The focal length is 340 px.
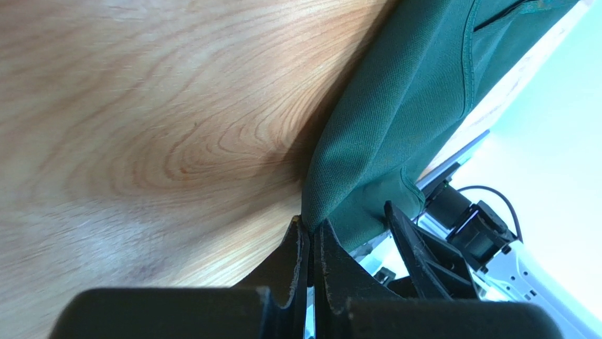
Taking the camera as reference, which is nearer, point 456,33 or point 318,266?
point 318,266

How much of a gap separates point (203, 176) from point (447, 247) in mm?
188

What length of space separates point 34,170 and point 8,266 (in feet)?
0.09

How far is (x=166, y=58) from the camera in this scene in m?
0.07

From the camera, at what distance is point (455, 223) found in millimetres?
537

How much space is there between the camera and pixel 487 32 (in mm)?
205

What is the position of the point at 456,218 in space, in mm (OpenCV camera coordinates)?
(251, 80, 538)

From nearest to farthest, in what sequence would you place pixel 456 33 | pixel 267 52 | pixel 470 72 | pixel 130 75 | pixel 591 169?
pixel 130 75 → pixel 267 52 → pixel 456 33 → pixel 470 72 → pixel 591 169

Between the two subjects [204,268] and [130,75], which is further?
[204,268]

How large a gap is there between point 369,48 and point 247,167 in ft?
0.20

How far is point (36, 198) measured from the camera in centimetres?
6.8

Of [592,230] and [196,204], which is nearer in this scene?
[196,204]

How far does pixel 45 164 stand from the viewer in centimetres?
6.5

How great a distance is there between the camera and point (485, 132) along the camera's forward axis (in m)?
0.69

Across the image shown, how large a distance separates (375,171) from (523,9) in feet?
0.50

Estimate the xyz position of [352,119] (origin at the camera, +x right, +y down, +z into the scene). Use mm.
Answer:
(19, -18, 125)

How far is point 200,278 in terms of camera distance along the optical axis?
150 millimetres

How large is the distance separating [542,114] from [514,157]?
0.10m

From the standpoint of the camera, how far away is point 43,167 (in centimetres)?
6.5

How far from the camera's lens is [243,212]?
0.456 ft

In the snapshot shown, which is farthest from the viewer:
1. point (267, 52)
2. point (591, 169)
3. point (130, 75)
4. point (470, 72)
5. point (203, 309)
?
point (591, 169)

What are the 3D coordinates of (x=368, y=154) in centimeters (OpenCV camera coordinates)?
(2.7, -0.6, 13.4)

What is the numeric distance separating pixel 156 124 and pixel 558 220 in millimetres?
874
